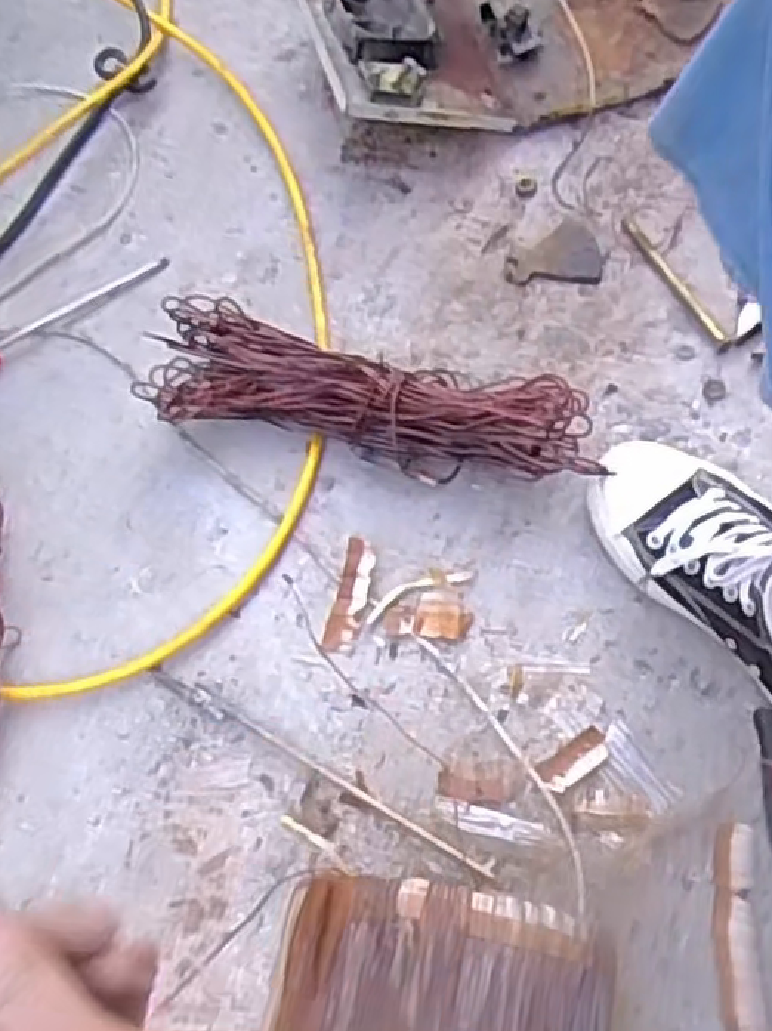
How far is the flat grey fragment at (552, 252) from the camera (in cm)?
78.7
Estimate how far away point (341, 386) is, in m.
0.666
